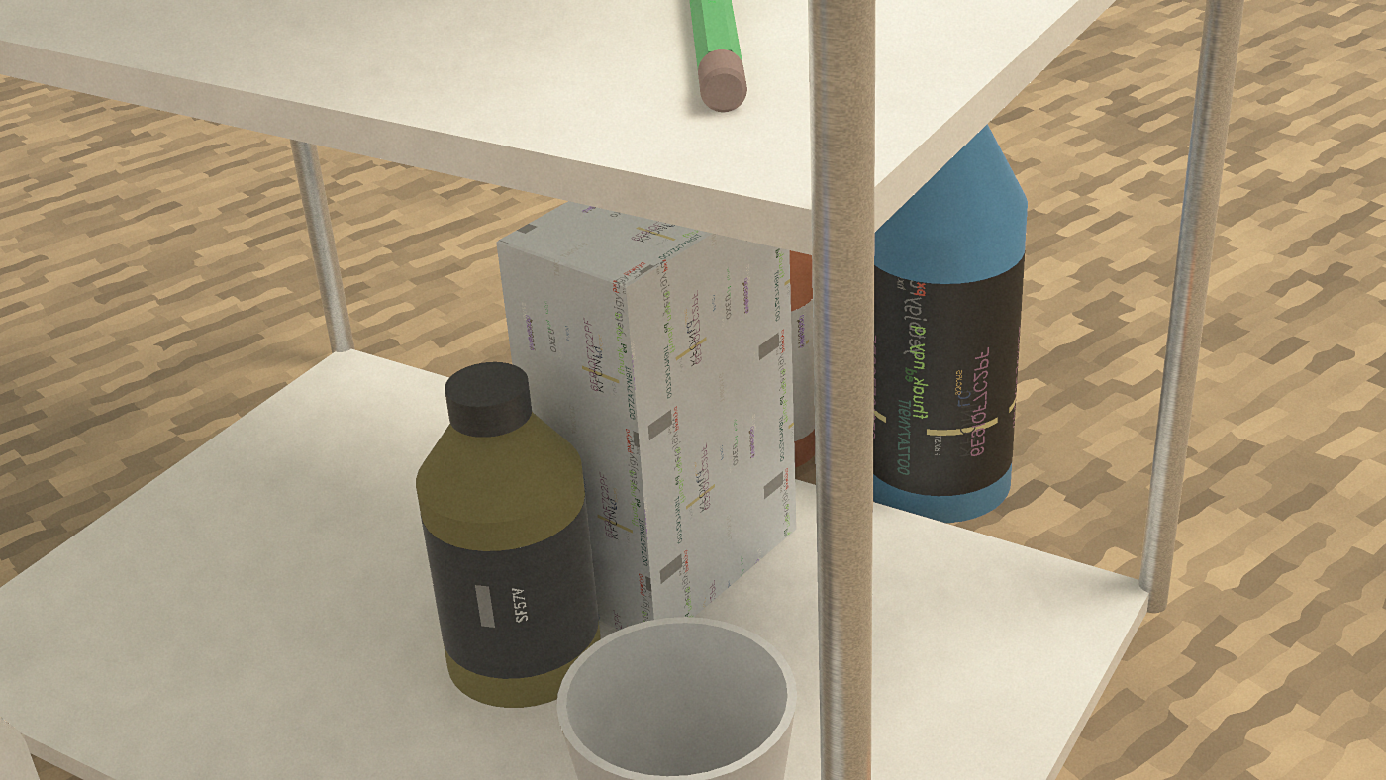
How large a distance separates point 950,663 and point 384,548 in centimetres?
25.2

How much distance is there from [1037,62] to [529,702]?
1.125 ft

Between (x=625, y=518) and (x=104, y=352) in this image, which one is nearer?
(x=625, y=518)

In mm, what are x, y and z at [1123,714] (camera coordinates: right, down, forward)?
(164, 124, 634)

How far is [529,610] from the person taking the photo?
616 mm

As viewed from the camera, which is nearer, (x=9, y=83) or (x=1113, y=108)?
(x=1113, y=108)

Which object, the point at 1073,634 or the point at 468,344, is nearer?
the point at 1073,634

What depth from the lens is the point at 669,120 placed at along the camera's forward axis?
36.7 cm

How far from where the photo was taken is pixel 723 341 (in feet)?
2.081

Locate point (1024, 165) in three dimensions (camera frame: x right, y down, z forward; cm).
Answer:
(20.8, -14.1, 104.6)

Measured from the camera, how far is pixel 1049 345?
0.863 metres

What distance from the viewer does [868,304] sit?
1.079 ft

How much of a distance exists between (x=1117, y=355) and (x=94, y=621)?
505 millimetres

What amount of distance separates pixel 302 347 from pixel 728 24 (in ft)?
1.842

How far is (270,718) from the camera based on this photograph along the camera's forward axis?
64.3cm

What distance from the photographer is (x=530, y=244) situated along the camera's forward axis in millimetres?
605

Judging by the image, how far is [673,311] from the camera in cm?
60.2
